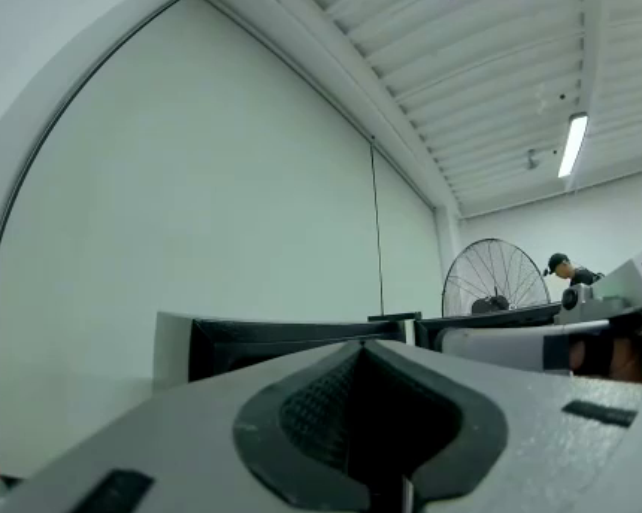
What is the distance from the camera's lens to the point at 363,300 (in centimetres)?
141.7

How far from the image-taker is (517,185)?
9.019 ft

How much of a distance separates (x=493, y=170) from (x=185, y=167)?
3.615 m

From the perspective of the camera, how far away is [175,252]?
70.2cm

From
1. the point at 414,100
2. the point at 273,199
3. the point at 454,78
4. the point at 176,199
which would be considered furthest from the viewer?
the point at 414,100

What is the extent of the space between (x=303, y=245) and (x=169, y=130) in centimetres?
76.0

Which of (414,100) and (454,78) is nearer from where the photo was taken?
(454,78)

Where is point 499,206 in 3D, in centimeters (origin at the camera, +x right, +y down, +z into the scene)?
(307.1, -81.4, 311.2)

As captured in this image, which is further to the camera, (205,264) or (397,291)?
(397,291)

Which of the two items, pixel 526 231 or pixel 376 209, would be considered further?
pixel 526 231

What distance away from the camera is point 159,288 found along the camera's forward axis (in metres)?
0.653

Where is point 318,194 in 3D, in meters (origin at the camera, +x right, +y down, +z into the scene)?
(-0.018, -0.355, 1.268)

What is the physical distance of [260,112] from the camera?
3.353 ft

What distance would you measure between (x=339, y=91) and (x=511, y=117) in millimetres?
1965

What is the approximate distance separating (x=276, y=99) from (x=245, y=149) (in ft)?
1.505

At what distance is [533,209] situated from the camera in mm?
2829

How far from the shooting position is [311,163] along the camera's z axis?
1.258 metres

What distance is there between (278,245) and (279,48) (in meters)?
1.294

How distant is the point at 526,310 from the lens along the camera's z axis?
0.320 m

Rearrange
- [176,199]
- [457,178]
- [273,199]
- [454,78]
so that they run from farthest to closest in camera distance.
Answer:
[457,178]
[454,78]
[273,199]
[176,199]

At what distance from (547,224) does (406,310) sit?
3.249 m

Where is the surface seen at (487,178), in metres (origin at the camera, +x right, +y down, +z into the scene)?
(2.529, -1.168, 2.747)

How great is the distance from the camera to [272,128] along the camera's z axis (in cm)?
106.6
